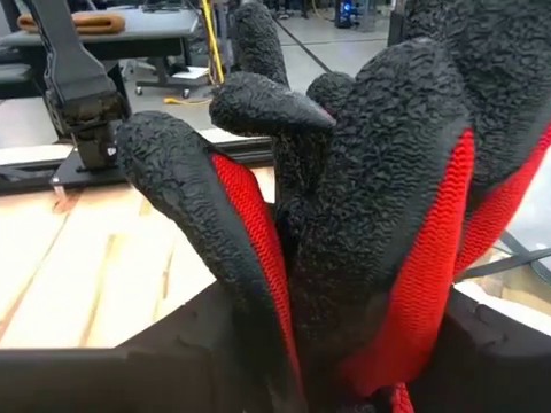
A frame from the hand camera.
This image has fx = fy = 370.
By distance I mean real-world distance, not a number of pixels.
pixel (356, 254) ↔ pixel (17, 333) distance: 16 in
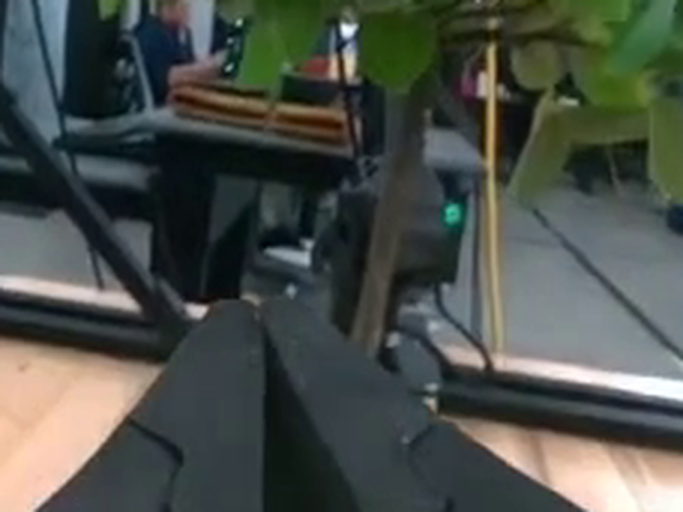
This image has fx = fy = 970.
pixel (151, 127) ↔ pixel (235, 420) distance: 48 in
